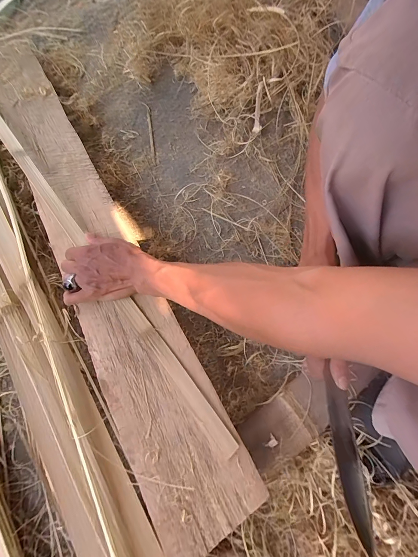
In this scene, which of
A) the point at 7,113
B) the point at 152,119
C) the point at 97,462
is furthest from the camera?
the point at 152,119

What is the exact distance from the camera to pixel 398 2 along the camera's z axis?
0.455 feet

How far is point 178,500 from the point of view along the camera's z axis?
348 mm

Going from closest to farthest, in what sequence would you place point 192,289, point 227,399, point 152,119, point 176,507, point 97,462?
point 192,289 → point 176,507 → point 97,462 → point 227,399 → point 152,119

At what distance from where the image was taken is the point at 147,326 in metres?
0.413

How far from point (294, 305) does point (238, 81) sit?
68.1 centimetres

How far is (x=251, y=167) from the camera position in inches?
25.75

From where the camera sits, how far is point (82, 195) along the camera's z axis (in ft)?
1.627

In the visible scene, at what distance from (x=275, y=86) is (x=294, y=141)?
0.458 feet

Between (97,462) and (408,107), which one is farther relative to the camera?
(97,462)

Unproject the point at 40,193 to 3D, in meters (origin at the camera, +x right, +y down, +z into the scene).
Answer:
(-0.297, -0.152, 0.471)

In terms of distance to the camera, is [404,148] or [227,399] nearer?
[404,148]

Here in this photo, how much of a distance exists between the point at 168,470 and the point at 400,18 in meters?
0.436

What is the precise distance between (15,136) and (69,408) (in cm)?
50.3

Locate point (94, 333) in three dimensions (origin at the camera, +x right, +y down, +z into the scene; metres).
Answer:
(-0.161, 0.072, 0.407)

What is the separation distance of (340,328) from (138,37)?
0.895 metres

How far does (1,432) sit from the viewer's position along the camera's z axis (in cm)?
44.9

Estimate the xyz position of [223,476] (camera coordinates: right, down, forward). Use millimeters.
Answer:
(14, 219, 363)

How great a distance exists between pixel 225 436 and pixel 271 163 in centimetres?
55.1

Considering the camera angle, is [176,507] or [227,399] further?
[227,399]

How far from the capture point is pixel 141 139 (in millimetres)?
658

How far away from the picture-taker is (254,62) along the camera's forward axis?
2.191 feet

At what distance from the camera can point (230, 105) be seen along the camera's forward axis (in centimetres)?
66.5
